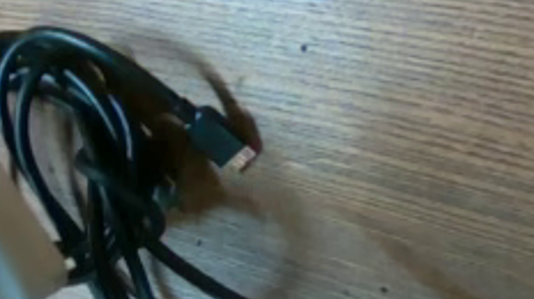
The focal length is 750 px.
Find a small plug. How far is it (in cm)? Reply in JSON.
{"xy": [217, 141], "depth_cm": 28.4}
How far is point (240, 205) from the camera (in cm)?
29.4
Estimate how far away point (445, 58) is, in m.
0.242
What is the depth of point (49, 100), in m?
0.316
